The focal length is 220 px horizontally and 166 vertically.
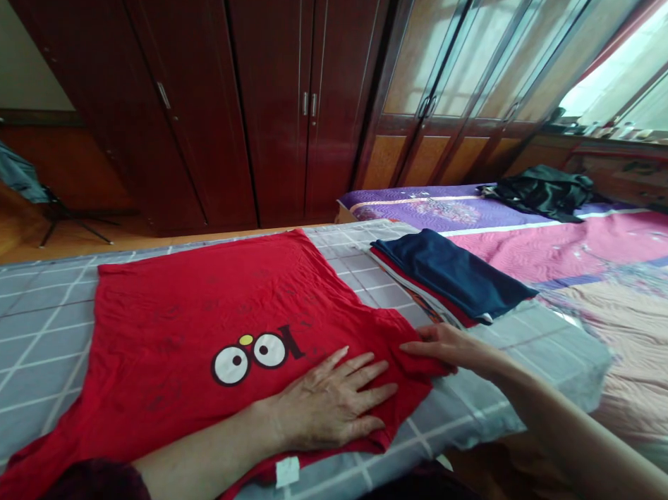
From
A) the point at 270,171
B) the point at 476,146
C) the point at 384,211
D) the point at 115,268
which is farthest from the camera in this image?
the point at 476,146

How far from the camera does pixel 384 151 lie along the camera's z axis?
1.55 meters

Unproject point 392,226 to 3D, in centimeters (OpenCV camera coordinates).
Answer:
(17.2, -9.3, 67.2)

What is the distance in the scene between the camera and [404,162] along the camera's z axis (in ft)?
5.47

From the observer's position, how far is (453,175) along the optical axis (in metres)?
1.93

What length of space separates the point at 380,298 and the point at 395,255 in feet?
0.46

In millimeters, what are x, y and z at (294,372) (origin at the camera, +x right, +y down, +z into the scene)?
(-53, 215, 293)

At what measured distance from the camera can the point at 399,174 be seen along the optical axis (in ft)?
5.79

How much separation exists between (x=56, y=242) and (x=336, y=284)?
7.142 ft

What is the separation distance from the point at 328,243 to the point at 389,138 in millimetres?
1386

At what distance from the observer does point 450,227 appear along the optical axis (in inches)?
42.91

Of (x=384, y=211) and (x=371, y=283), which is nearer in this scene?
(x=371, y=283)

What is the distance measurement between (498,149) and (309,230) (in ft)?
6.62

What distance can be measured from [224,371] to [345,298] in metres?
0.23

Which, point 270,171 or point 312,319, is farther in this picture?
point 270,171

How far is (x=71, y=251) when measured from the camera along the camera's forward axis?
1.44 metres

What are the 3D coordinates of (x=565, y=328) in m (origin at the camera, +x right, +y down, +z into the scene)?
(0.388, 0.175, 0.413)

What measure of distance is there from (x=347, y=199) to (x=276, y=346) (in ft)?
3.73

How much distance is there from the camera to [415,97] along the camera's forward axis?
1329 millimetres

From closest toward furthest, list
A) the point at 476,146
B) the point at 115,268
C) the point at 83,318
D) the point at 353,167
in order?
1. the point at 83,318
2. the point at 115,268
3. the point at 353,167
4. the point at 476,146

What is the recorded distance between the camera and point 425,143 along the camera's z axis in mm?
1593

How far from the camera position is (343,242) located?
57.6 centimetres
